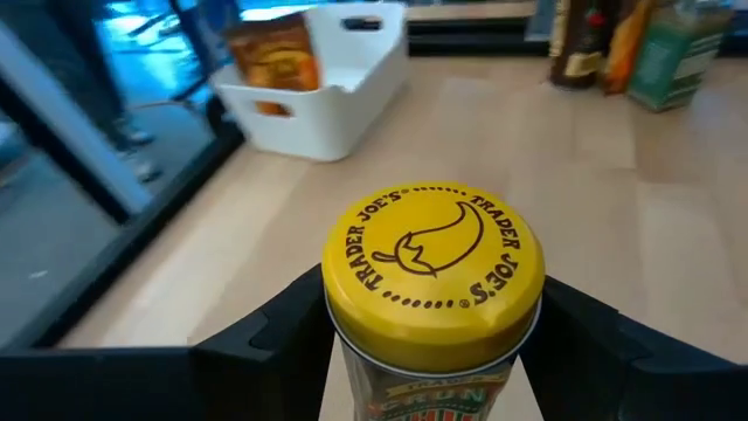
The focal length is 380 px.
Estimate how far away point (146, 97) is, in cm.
267.4
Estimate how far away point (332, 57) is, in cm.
49.3
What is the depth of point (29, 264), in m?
1.654
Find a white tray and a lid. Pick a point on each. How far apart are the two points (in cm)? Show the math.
White tray: at (362, 56), depth ≈ 47.6 cm
Lid: at (435, 270), depth ≈ 7.7 cm
Offset in the image plane ≈ 21.2 cm
Depth offset = 47.6 - 7.7 = 39.9 cm
Straight-line distance = √(offset in the image plane² + depth offset²) = √(21.2² + 39.9²) = 45.2 cm
